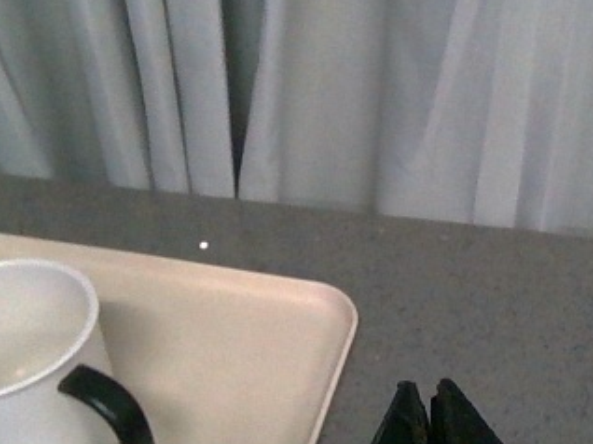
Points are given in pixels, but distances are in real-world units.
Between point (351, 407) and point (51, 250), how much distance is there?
0.256 meters

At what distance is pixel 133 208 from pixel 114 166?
0.123 feet

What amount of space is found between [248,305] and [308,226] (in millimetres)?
99

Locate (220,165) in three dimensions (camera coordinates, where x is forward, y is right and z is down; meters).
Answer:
(0.574, -0.056, -0.043)

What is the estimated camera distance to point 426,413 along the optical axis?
3.52 inches

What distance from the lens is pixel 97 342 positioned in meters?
0.349

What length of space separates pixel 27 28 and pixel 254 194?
209 mm

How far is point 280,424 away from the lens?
40.0 cm

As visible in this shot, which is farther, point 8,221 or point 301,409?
point 8,221

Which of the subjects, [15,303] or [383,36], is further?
[383,36]

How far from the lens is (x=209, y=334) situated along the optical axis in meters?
0.465

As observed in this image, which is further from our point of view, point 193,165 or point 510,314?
point 193,165

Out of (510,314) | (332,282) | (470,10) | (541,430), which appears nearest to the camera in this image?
(541,430)

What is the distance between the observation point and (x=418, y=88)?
483 mm

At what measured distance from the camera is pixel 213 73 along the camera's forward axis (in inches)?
20.65

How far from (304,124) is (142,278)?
16.0 cm

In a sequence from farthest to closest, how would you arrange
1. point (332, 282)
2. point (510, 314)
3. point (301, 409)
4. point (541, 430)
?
point (332, 282), point (510, 314), point (301, 409), point (541, 430)

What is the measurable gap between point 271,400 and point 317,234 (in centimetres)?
16.9

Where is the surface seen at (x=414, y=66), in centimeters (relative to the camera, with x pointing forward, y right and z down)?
(47.5, 7.6, -10.0)

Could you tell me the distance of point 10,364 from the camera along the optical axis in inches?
15.86

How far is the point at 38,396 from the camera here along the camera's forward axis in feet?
1.043

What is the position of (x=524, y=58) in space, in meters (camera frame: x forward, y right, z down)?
(0.455, 0.143, -0.102)

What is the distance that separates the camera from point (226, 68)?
0.537m
